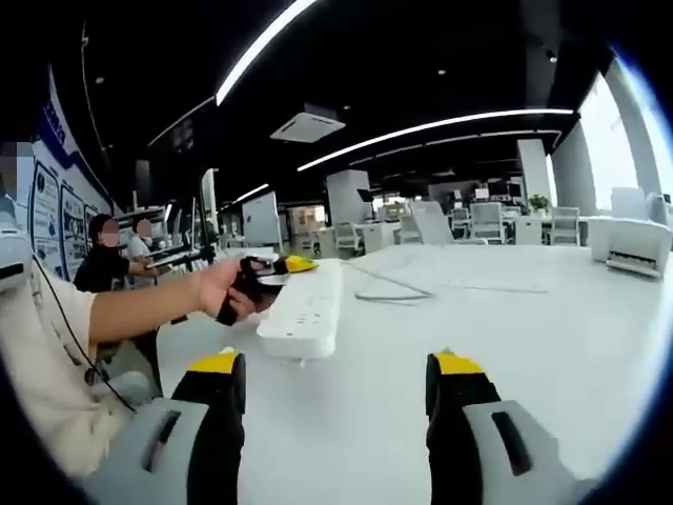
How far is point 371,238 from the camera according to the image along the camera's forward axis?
386.0 cm

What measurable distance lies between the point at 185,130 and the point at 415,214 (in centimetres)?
145.1

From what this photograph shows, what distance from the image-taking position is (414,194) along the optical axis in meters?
4.19

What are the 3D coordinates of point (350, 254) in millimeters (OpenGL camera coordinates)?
(301, 39, -4418)

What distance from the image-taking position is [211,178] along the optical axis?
2.99m

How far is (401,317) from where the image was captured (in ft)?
1.24

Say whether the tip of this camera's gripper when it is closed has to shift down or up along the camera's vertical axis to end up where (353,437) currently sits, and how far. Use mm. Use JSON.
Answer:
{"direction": "down", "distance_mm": 103}

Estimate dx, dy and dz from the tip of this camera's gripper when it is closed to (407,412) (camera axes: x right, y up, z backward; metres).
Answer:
(0.057, -0.094, -0.037)

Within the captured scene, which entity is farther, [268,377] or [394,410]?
[268,377]

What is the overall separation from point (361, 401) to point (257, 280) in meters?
0.23

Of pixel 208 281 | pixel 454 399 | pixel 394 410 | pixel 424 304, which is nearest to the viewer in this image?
pixel 454 399

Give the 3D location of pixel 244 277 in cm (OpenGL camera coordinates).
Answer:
(-14.4, -3.3, -32.9)

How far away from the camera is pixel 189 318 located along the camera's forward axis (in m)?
0.46

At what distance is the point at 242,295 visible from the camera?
0.32m

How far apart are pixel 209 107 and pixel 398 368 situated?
1.16 meters

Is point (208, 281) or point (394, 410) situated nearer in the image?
point (394, 410)

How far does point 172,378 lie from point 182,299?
0.411ft

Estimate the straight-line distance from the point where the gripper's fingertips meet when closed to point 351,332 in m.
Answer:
0.23

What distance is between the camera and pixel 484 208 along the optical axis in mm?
2442

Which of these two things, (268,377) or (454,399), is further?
(268,377)

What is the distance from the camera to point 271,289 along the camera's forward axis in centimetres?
33.3

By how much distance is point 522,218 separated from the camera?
2.08 m

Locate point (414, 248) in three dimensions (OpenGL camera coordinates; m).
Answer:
(0.389, 0.035, -1.041)

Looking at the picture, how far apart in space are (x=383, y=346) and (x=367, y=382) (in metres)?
0.08

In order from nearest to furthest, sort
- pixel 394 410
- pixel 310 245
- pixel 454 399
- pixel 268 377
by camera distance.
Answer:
pixel 454 399 < pixel 394 410 < pixel 268 377 < pixel 310 245

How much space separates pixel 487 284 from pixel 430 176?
5.14 meters

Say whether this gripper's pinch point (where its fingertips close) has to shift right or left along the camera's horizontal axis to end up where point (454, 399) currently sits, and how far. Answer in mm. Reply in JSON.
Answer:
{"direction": "right", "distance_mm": 33}
